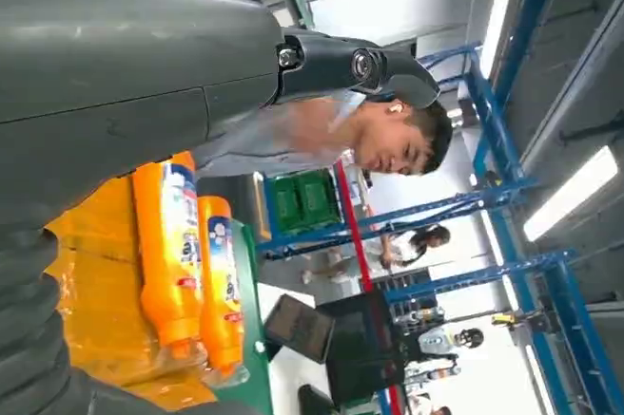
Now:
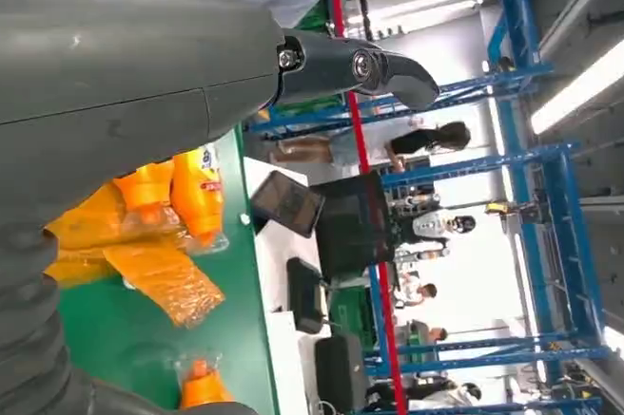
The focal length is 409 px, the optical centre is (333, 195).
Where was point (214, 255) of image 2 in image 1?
[235, 388]
